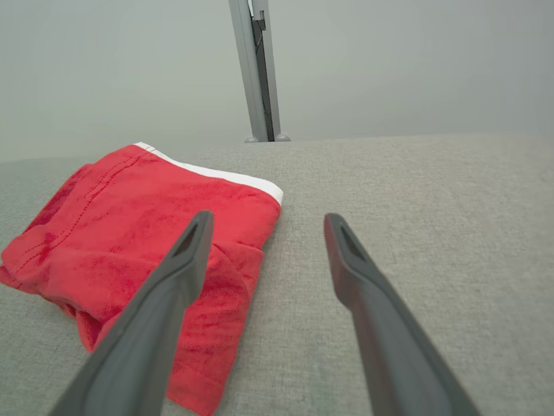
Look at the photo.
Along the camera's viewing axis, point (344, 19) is 0.536m out.
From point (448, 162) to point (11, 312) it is 0.408m.
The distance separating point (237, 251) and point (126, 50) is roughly 0.659m.
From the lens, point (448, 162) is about 0.296m away.
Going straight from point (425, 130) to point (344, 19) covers 0.301m.
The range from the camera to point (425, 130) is 0.644m.
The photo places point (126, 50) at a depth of 0.609m.
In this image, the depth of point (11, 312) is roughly 0.196m.
